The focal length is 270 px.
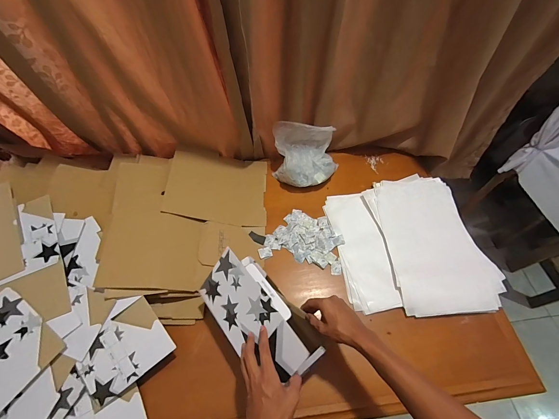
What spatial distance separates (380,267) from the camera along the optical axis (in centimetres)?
76.9

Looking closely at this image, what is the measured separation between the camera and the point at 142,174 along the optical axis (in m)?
0.821

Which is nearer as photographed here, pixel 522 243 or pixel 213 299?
pixel 213 299

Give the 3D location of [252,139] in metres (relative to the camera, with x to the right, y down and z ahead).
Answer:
(-0.087, -0.225, 0.873)

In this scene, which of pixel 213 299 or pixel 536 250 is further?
pixel 536 250

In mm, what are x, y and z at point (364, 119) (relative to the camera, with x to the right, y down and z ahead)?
(271, -290, 873)

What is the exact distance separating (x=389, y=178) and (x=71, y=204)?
980mm

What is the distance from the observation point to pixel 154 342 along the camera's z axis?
62.7 centimetres

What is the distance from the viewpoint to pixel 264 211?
0.883m

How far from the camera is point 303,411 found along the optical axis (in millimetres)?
611

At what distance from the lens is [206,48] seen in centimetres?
61.4

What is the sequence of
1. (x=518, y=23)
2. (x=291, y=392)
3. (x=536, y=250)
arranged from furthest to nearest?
(x=536, y=250) > (x=518, y=23) > (x=291, y=392)

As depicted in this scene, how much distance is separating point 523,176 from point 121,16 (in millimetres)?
1264

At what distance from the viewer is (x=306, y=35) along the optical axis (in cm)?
63.6

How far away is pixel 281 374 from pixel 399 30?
2.546 ft

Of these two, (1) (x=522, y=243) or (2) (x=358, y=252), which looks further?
(1) (x=522, y=243)

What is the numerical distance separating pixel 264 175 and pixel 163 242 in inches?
15.88

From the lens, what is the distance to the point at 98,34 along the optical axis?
21.67 inches

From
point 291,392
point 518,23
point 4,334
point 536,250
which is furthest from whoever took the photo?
point 536,250

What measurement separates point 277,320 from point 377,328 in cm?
32.2

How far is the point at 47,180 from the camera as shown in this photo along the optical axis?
0.783 m

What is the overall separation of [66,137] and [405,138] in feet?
3.883

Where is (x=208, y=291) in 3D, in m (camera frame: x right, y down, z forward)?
(-0.166, 0.191, 0.637)
